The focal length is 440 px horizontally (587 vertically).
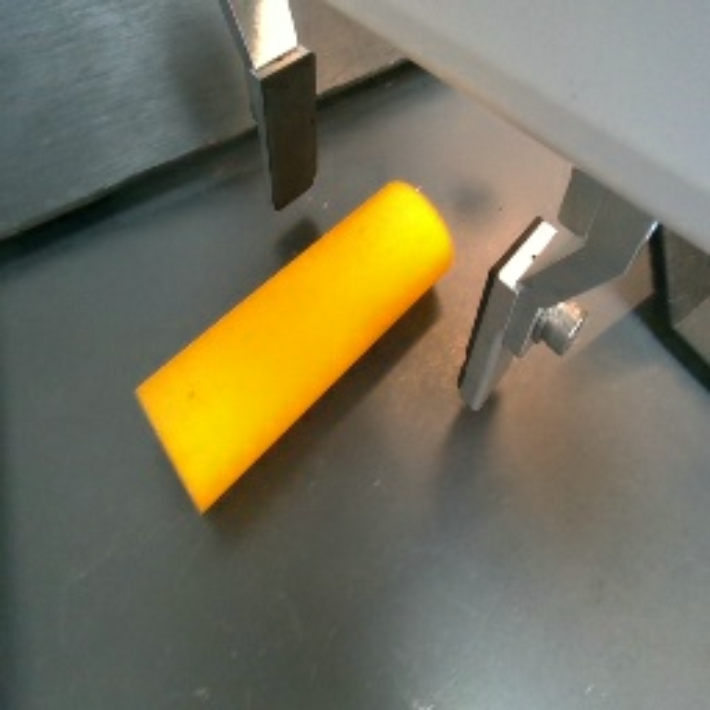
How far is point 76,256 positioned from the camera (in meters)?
0.168

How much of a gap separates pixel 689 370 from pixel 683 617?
0.062 meters

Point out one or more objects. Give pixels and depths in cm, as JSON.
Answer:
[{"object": "oval peg", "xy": [300, 342], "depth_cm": 12.2}]

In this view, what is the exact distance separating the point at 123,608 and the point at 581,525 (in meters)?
0.122

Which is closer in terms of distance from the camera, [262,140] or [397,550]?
[397,550]

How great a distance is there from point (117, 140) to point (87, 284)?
0.046 metres

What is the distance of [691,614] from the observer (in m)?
0.108

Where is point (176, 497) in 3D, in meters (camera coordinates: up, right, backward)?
(-0.030, -0.049, -0.123)

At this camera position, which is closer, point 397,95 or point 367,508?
point 367,508

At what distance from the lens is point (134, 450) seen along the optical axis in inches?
5.13

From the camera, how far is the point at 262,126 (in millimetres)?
141

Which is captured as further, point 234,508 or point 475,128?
point 475,128

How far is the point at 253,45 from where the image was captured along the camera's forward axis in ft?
0.430

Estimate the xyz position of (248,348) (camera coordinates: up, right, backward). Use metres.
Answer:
(0.002, -0.027, -0.119)

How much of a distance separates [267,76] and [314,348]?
6.5 cm

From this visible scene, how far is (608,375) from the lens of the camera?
140mm

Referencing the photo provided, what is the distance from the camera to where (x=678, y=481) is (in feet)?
0.406

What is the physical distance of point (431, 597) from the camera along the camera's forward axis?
0.110 metres
